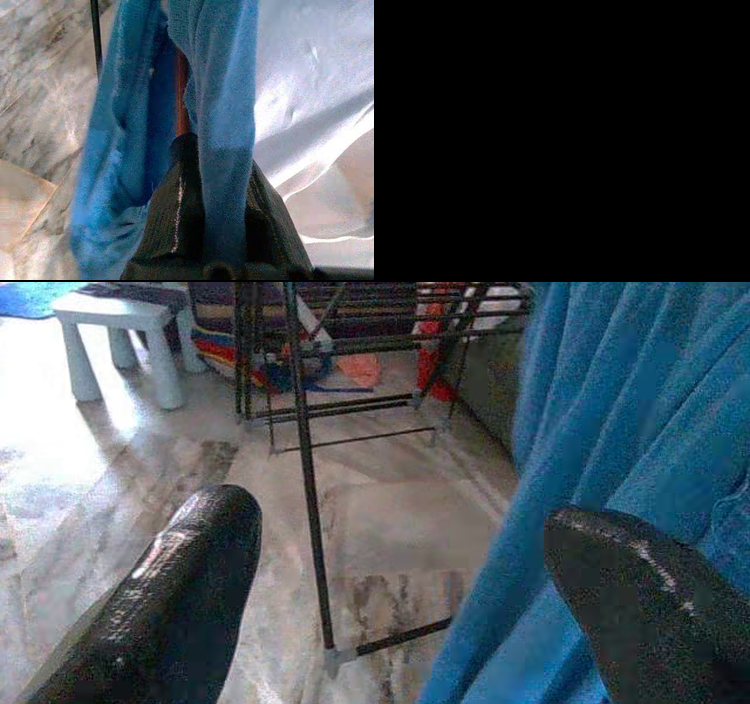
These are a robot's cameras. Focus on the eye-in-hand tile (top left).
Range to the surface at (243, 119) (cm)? About 5.9 cm from the camera.
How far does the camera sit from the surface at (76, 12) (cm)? 103.2 cm, roughly.
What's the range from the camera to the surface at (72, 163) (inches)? Somewhere near 29.0 in.
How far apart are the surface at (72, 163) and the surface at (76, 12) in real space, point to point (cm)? Somewhere around 70.3 cm.
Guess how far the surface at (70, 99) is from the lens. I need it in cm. The depth is 83.7 cm.
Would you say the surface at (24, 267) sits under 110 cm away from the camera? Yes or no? Yes.
